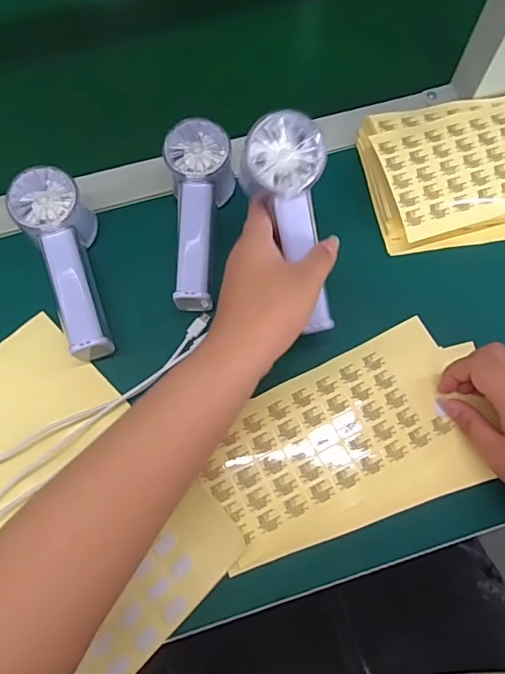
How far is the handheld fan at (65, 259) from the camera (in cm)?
39.9
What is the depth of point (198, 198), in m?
0.380
